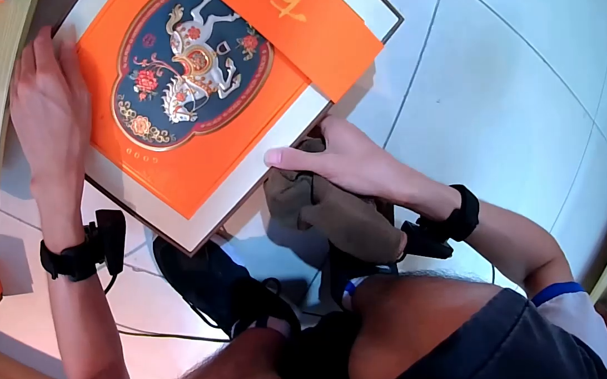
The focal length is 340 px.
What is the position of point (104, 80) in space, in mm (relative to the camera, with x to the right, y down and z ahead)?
(-190, -104, 278)

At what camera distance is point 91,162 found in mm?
304

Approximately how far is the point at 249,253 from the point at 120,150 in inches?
10.17

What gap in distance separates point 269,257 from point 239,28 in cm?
34.1

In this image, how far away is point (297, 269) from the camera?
1.775 ft

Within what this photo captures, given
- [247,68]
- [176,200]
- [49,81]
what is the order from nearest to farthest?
[49,81], [247,68], [176,200]

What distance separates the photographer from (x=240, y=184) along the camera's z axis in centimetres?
35.2

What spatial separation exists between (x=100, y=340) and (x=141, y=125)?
0.763ft

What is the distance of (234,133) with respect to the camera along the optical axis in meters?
0.328

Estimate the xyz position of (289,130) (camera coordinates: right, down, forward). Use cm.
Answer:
(-1.4, -5.9, 33.8)

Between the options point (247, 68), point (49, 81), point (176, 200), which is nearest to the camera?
point (49, 81)

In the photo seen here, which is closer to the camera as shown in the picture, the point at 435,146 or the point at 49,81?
the point at 49,81

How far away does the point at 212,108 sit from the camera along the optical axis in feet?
1.026

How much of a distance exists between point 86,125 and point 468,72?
1.722ft

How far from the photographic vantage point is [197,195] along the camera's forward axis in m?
0.346

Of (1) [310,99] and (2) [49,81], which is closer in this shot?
(2) [49,81]

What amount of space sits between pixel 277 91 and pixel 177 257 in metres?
0.255

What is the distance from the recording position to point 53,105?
0.227 meters

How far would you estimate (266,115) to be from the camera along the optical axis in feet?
1.072

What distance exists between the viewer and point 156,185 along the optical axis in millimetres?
331

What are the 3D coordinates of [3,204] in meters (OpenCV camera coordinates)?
(-0.479, 0.044, 0.398)

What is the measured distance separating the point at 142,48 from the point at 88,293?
24.9 centimetres
